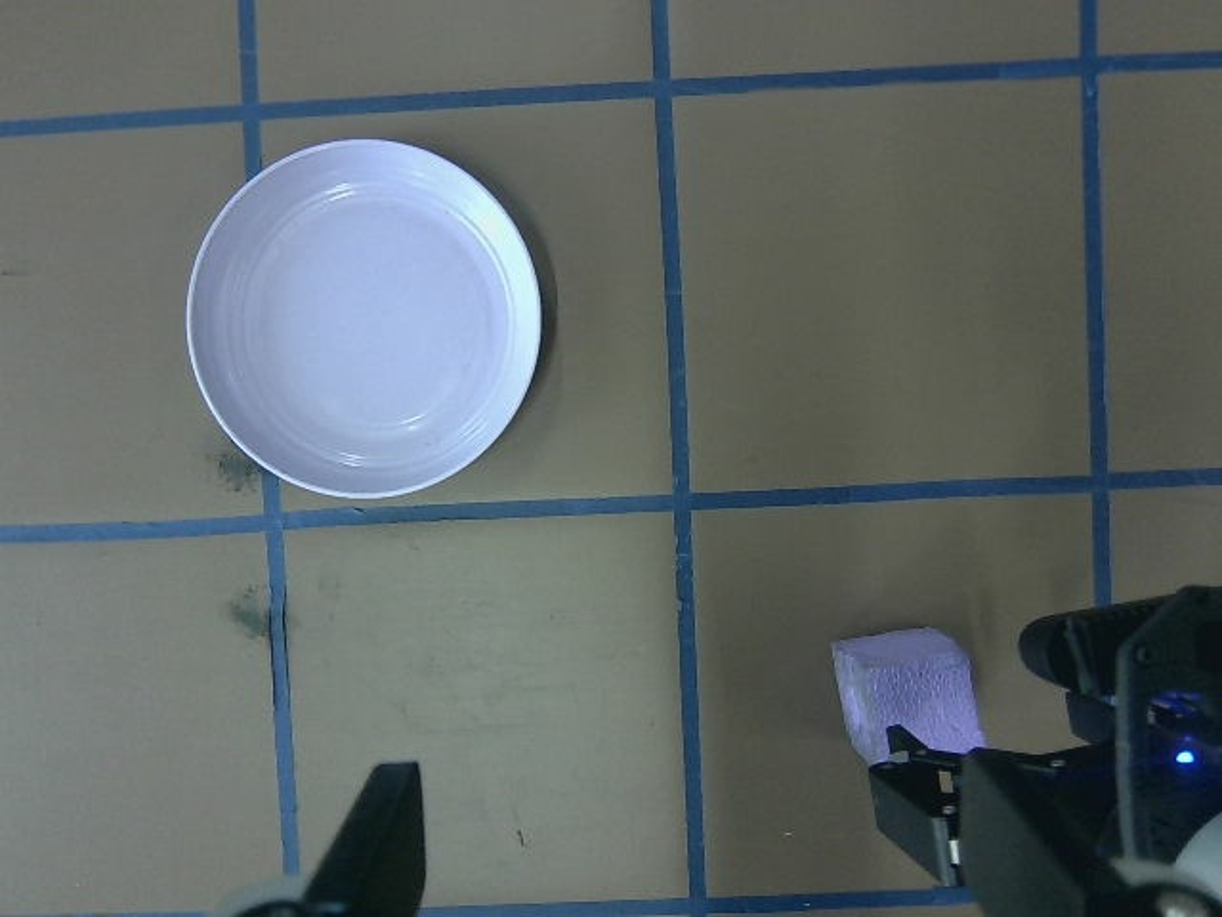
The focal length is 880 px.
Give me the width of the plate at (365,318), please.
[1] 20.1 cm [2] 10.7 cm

[1]

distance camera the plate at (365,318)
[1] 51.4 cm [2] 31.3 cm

[1]

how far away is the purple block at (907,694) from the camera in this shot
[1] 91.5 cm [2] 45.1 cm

[2]

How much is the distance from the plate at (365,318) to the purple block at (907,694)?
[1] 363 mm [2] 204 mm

[1]

